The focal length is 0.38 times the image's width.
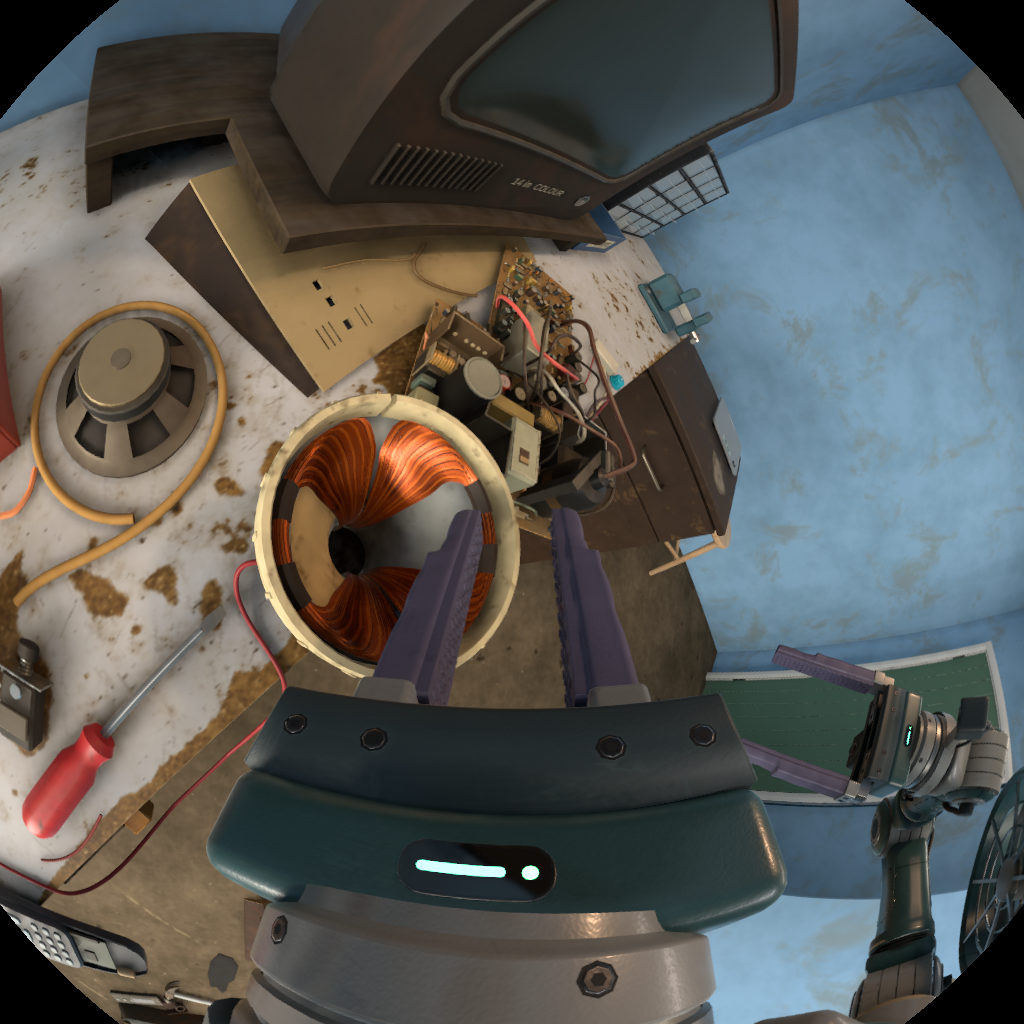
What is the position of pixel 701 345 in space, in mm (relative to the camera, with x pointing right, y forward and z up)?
(905, 1590, 795)

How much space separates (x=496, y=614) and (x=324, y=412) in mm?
112

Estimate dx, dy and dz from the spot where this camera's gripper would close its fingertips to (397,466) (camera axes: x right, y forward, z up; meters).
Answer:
(-0.056, 0.009, 0.028)

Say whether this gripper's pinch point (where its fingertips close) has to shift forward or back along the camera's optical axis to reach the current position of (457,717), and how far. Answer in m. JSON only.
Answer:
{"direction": "back", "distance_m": 0.111}

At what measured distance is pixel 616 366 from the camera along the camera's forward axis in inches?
19.41

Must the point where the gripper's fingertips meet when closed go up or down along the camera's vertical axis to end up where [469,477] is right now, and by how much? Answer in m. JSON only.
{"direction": "up", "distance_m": 0.023}

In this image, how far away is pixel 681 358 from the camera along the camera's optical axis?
83.5 cm

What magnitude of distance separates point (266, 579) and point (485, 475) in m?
0.11

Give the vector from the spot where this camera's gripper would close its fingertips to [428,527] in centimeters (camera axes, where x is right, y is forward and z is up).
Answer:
(-4.4, 2.6, -0.2)

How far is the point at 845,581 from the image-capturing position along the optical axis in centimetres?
166.0

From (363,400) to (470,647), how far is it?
11.1cm

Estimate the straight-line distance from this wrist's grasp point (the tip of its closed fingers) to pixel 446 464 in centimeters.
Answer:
4.8

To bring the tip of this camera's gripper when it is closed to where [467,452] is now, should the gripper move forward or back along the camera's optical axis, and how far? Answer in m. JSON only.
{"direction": "forward", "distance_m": 0.019}

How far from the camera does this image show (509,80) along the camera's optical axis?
0.390 feet

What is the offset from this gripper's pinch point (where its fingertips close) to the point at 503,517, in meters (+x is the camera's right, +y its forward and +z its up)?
(-0.006, 0.023, 0.004)

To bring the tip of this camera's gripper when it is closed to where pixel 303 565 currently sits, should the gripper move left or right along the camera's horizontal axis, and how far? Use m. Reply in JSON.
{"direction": "left", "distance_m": 0.084}

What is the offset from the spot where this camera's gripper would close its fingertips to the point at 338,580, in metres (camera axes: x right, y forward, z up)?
(-0.080, -0.007, -0.024)

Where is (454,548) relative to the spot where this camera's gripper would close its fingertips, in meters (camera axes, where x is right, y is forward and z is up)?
(-0.022, -0.036, -0.006)

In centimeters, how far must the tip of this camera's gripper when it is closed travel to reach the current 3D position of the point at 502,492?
2.6

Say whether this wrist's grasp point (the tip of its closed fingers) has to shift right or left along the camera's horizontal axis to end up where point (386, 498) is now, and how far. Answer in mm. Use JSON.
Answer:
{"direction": "left", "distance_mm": 64}
